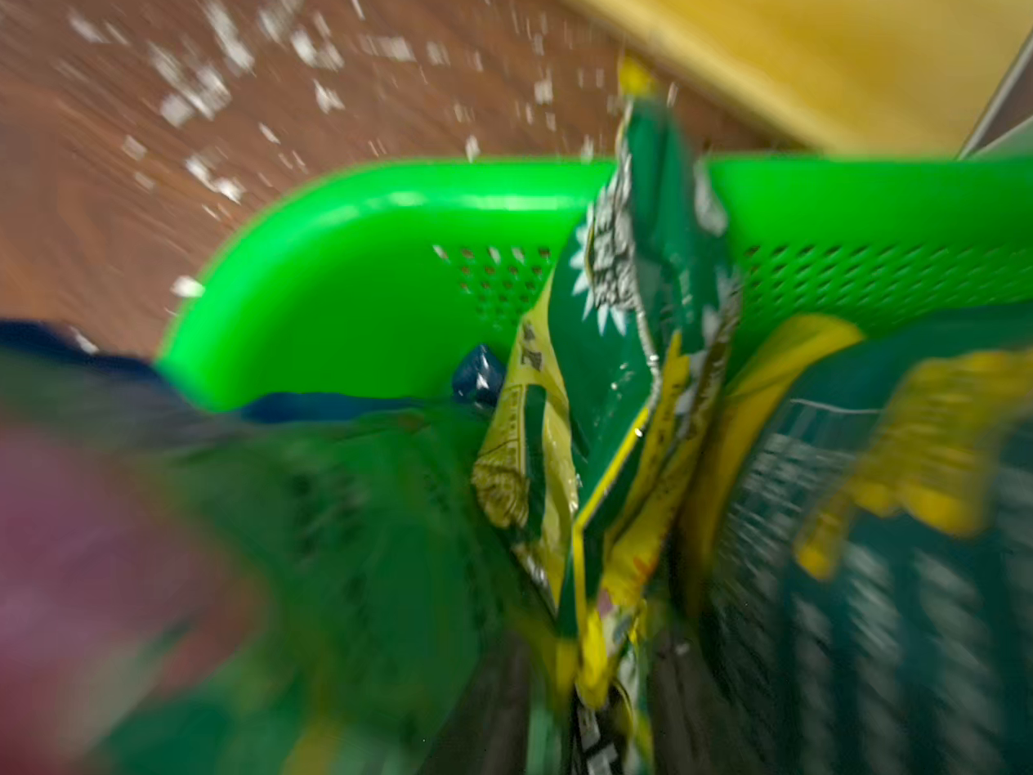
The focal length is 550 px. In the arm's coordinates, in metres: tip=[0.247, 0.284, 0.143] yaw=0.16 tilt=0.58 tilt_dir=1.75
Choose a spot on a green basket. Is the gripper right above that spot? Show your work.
Green basket: at (393, 269)
Going straight down, the gripper lands at: (592, 520)
Gap right in the picture ≈ -0.056 m
Gap up in the picture ≈ 0.078 m
Picture right, in the arm's axes = (cos(yaw), sin(yaw)) = (cos(0.16), sin(0.16)) = (0.987, 0.159)
Picture up, in the arm's axes = (-sin(yaw), cos(yaw)) = (-0.159, 0.987)
Move = gap right × picture right + gap up × picture up = -0.056 × (0.987, 0.159) + 0.078 × (-0.159, 0.987) = (-0.068, 0.068) m
New position = tip + move = (0.247, 0.284) + (-0.068, 0.068) = (0.179, 0.352) m
Length of the move = √((-0.068)² + 0.068²) = 0.096 m
Lined up (within 0.02 m)? 0.096 ≥ 0.02, so no
